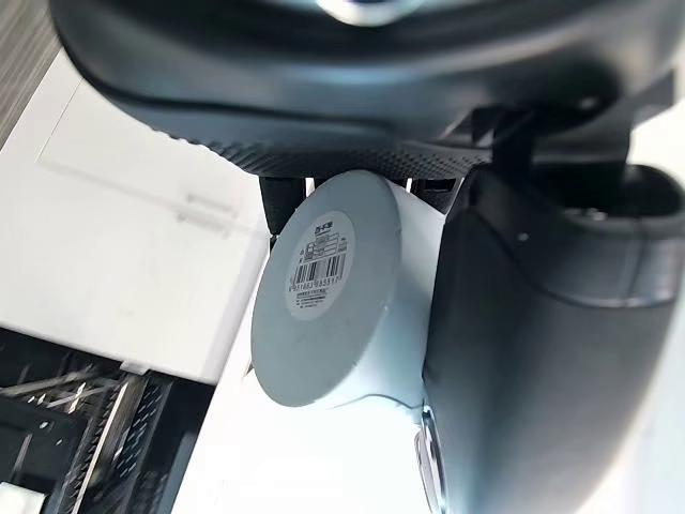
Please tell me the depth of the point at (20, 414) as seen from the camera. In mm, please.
463 mm
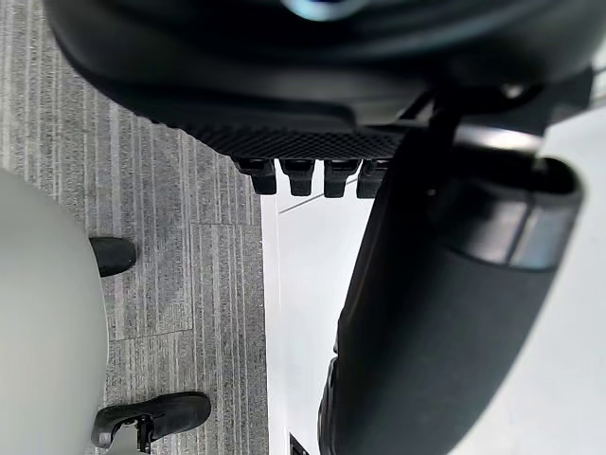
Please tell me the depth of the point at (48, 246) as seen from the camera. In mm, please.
166 mm
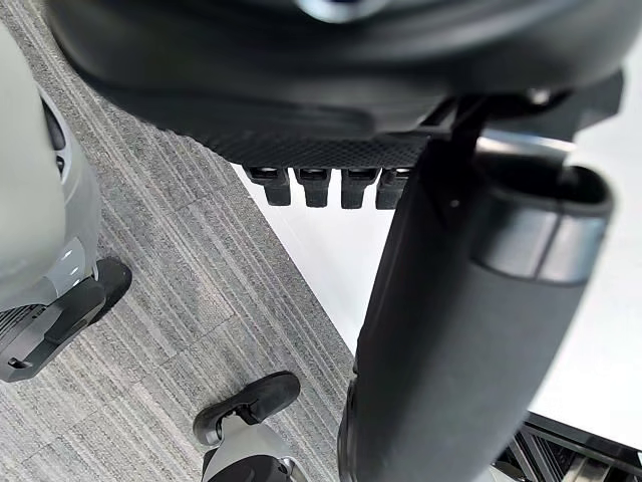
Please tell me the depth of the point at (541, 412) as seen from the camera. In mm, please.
284 mm
